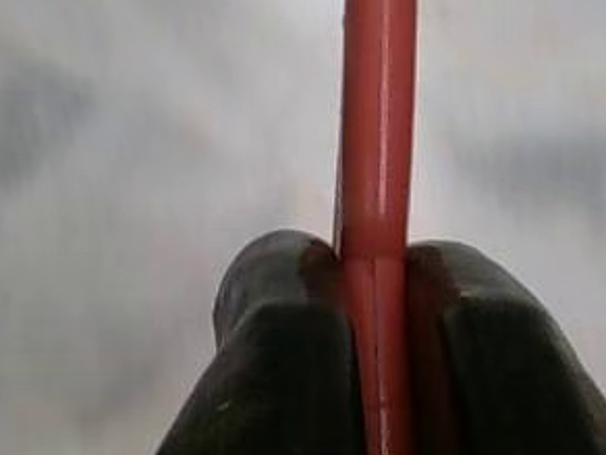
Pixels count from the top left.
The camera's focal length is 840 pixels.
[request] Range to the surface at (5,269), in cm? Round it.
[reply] 63 cm.
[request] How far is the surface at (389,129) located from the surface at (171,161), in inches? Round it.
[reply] 23 in.
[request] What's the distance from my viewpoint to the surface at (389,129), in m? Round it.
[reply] 0.10 m.
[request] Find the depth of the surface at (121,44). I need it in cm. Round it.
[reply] 66 cm.
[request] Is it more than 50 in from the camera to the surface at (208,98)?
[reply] No.
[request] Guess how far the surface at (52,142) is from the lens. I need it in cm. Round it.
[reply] 65 cm.
